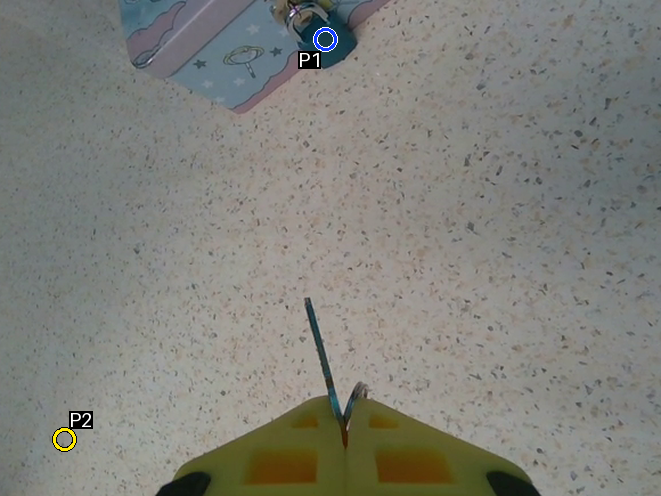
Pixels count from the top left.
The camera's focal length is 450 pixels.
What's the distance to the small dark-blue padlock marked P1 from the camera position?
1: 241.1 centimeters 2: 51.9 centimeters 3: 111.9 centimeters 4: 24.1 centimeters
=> 4: 24.1 centimeters
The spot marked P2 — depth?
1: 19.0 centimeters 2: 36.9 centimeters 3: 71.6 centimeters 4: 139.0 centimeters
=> 2: 36.9 centimeters
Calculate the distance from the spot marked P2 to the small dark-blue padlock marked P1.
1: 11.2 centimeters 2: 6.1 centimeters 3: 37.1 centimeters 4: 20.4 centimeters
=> 3: 37.1 centimeters
